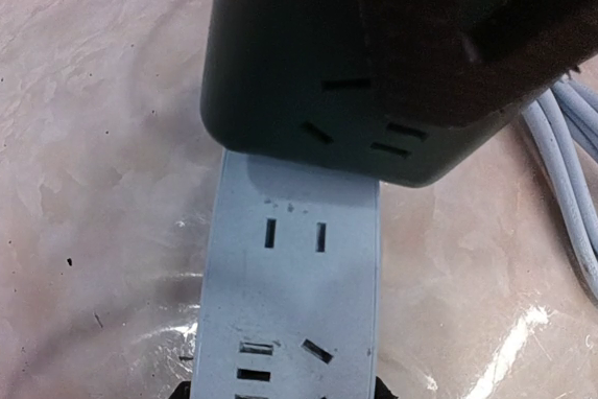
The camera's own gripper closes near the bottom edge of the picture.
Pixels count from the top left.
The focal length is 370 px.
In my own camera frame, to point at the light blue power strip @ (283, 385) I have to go up.
